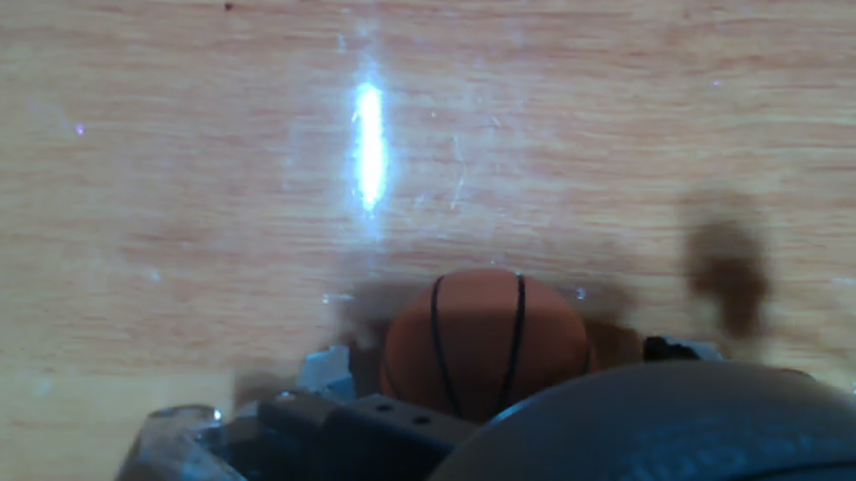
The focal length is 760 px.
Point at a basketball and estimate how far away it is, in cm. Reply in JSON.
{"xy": [487, 336], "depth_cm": 19.8}
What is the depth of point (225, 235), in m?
0.255
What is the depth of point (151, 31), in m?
0.259
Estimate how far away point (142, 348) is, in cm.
25.3
